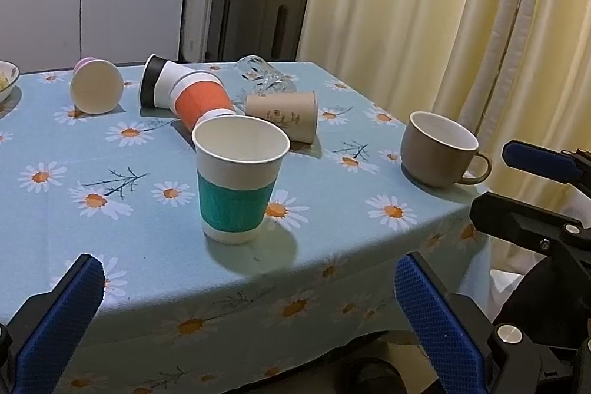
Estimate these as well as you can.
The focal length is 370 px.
Question: With x counting up from the image's left edge, would assigning the brown paper cup located at <294, 112>'s x to the beige mug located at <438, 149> by mistake give an x that is too large or too small?
[A] too small
[B] too large
Answer: [A]

Question: Which side of the brown paper cup located at <294, 112> is the midpoint between the beige mug and the brown paper cup located at <294, 112>, right or left?
[A] right
[B] left
Answer: [A]

Question: If the two were slid sideways, each keeping its distance from the camera, until they overlapped in the picture, which of the beige mug or the teal-sleeved cup located at <242, 178> would be on top?
[A] the beige mug
[B] the teal-sleeved cup
Answer: [B]

Question: Adding atmospheric haze in post, where far objects fade toward gray, which of the teal-sleeved cup located at <242, 178> or the beige mug would fade more toward gray?
[A] the beige mug
[B] the teal-sleeved cup
Answer: [A]

